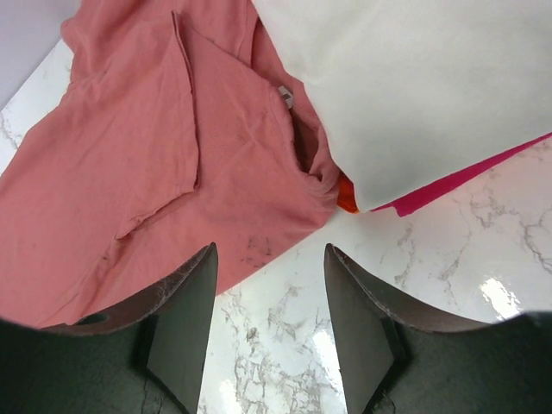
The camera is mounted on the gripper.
Along the approach direction, how far is the cloth @ (161,157) past the fingertips? Tell me briefly.
Answer:
17.6 centimeters.
lateral delta fingertips to the cloth @ (161,157)
Tell me briefly.
Answer:
Something like 10.9 centimeters to the left.
